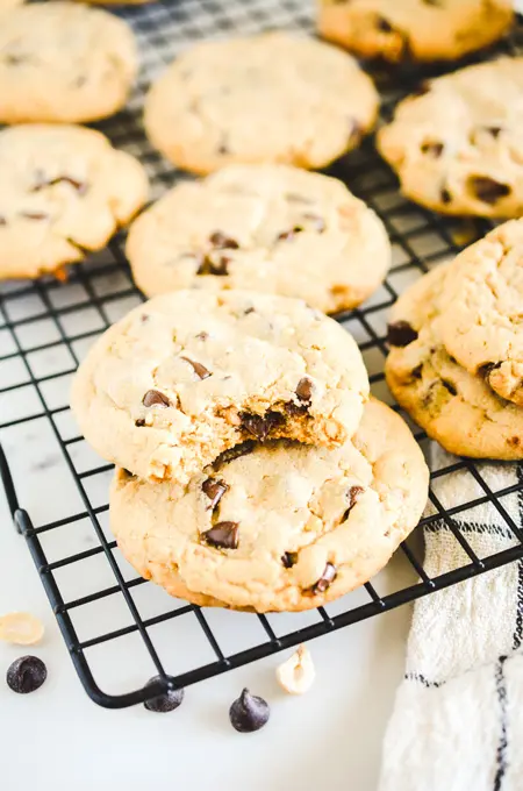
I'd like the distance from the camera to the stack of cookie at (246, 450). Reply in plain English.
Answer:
The picture puts the stack of cookie at (246, 450) at a depth of 14.2in.
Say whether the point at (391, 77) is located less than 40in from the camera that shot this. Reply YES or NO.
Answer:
YES
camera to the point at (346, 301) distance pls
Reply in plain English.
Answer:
From the lens, the point at (346, 301) is about 16.1in away.
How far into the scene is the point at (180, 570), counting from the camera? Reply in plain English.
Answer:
Relative to the camera, the point at (180, 570) sits at a depth of 13.3in.
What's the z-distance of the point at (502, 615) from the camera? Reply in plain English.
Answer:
The estimated depth of the point at (502, 615) from the camera is 13.7in.
